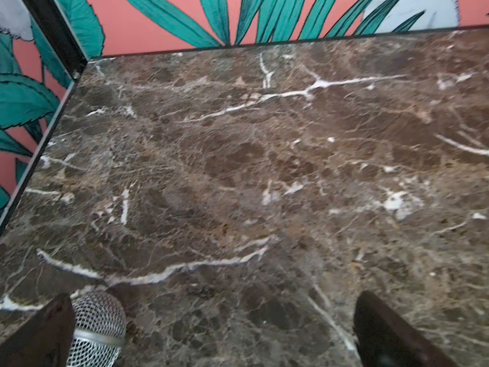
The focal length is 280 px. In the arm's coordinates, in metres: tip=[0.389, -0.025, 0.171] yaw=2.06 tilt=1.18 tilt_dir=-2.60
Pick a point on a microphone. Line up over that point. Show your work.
Microphone: pixel (99, 337)
Spot straight below the gripper: (240, 364)
Error right in the image ≈ -0.095 m
Error up in the image ≈ 0.013 m
Image right, in the arm's axes = (cos(yaw), sin(yaw)) = (cos(2.06), sin(2.06)) = (-0.470, 0.883)
Image up, in the arm's axes = (-sin(yaw), cos(yaw)) = (-0.883, -0.470)
Move = error right × image right + error up × image up = -0.095 × (-0.470, 0.883) + 0.013 × (-0.883, -0.470) = (0.033, -0.090) m
New position = tip + move = (0.389, -0.025) + (0.033, -0.090) = (0.422, -0.115) m
Distance to move = √(0.033² + (-0.090)²) = 0.096 m
Lined up before moving (within 0.02 m)? 0.096 ≥ 0.02, so no
